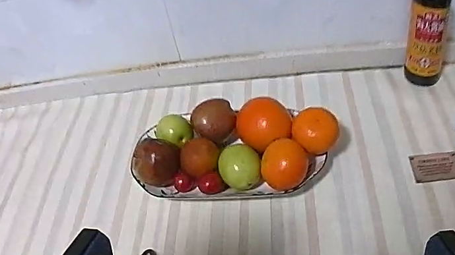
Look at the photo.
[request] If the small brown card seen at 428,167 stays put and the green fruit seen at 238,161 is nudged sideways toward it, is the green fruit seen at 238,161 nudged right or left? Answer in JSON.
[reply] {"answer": "right"}
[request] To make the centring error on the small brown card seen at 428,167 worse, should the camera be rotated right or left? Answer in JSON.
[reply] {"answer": "left"}
